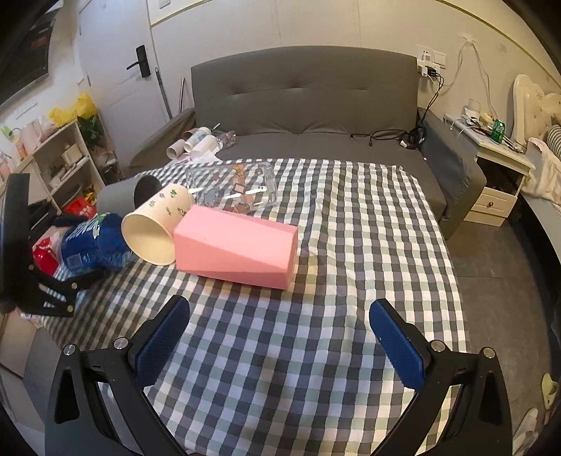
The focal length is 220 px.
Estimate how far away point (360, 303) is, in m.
0.165
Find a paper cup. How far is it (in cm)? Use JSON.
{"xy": [147, 228], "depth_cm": 19.9}
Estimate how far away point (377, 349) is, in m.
0.136
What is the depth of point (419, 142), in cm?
76.4
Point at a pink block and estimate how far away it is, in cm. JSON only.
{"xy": [217, 244], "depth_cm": 15.7}
